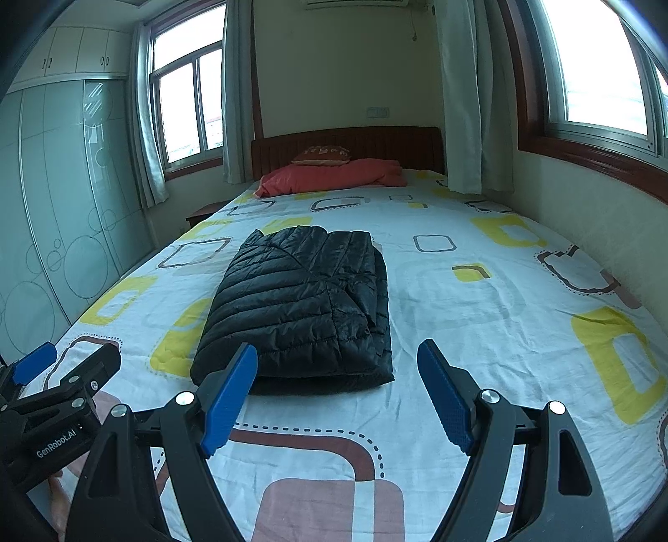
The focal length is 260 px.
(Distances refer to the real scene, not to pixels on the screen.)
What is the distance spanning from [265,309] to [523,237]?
750 millimetres

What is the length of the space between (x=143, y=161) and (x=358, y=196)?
6.687 feet

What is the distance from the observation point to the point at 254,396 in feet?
0.957

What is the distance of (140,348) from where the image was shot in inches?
14.44

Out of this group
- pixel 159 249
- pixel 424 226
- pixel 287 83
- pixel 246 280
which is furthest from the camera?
pixel 159 249

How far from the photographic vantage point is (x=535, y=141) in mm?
637

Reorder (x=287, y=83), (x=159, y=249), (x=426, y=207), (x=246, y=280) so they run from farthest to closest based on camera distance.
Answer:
(x=159, y=249) > (x=287, y=83) > (x=426, y=207) > (x=246, y=280)

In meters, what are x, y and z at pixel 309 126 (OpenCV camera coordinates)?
(-0.220, -1.184, 1.704)

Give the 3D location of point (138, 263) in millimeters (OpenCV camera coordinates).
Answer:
(-1939, -180, 1959)

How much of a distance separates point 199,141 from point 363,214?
1.926m

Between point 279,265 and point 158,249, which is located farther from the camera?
point 158,249

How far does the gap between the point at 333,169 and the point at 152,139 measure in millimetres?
1807

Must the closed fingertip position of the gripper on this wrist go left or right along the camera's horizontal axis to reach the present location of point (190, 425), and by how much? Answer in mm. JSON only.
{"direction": "left", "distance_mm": 50}

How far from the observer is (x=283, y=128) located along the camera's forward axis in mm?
1715

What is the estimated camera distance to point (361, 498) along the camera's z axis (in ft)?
0.578

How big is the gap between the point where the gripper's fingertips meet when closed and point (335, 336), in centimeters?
13.6

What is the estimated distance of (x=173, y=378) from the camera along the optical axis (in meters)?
0.313

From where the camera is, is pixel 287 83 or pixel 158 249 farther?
pixel 158 249

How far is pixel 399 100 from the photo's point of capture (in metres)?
1.549

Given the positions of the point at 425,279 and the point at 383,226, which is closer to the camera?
the point at 425,279

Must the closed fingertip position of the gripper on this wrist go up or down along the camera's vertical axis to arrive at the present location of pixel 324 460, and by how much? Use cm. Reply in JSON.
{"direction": "down", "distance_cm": 14.5}

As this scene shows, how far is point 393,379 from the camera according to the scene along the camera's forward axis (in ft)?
0.958

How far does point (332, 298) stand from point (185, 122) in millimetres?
2506

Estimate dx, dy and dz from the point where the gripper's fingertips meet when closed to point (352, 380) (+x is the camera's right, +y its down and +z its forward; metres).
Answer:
(0.016, 0.087, 0.176)

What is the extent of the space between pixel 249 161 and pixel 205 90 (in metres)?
0.925

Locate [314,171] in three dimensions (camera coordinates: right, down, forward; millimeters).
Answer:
(-142, -650, 1427)

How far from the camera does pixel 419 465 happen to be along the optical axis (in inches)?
7.82
